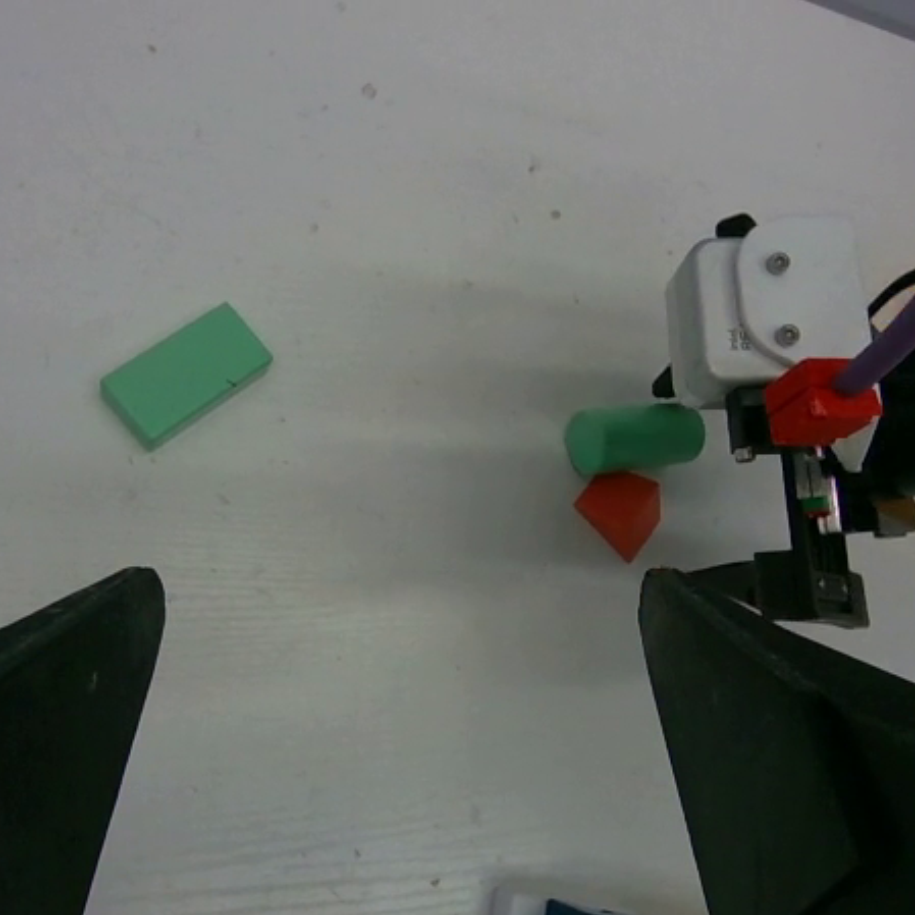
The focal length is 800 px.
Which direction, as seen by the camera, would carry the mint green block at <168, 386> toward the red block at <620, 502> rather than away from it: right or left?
right
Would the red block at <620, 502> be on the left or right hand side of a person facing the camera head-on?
left
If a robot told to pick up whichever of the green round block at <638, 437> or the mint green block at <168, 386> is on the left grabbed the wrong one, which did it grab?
the green round block
